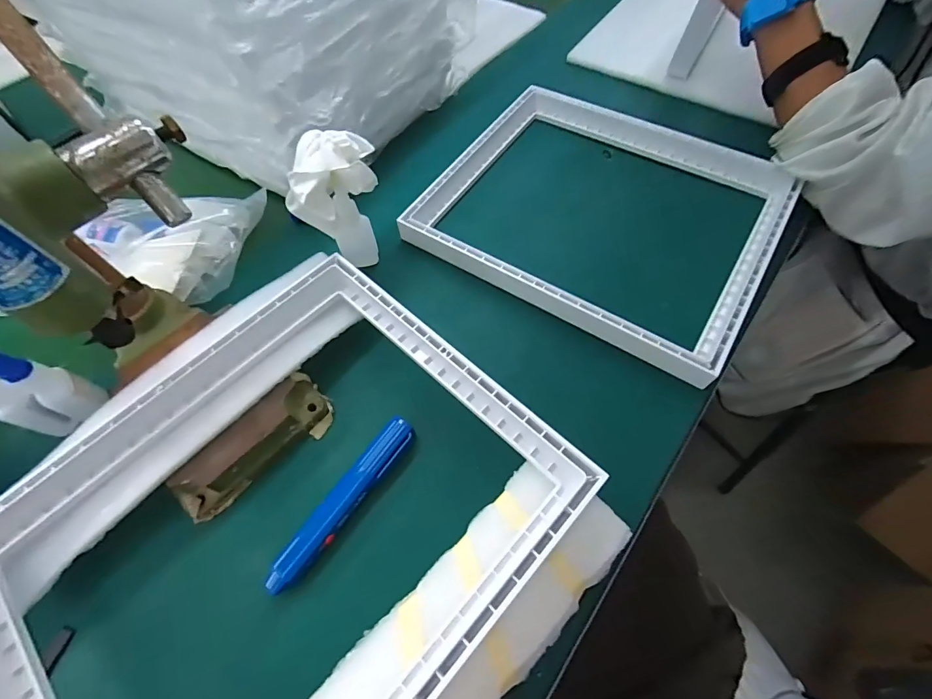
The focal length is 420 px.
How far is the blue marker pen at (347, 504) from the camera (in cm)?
31.7
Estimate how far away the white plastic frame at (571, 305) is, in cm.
44.1
